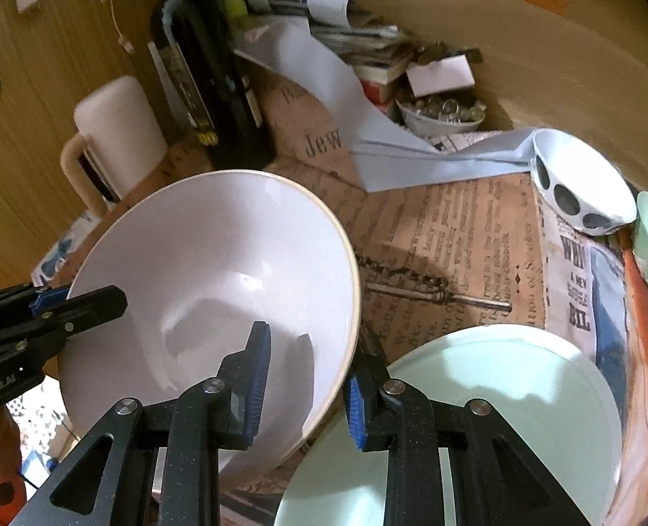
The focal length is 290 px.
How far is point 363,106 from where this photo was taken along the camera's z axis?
0.27 meters

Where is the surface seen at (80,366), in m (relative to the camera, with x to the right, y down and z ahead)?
(-0.126, 0.055, 0.104)

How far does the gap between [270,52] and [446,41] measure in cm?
21.8

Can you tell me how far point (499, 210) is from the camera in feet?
0.75

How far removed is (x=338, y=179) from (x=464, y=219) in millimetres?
119

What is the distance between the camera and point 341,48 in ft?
0.73

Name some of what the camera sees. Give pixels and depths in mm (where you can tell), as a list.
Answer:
- big white bowl [214,288]: 168 mm
- pale green plate [549,412]

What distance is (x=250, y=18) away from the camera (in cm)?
20.8

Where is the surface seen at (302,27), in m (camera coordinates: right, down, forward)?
(-0.015, -0.226, 0.208)

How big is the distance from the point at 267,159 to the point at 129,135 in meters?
0.15

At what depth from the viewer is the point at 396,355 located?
16.1 cm

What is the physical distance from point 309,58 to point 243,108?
0.08 metres

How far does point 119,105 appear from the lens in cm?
19.1

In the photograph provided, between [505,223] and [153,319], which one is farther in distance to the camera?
[505,223]

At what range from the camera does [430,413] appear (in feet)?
0.22

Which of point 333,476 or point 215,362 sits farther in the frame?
point 215,362

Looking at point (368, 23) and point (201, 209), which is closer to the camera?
point (201, 209)

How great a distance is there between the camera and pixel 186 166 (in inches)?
11.59
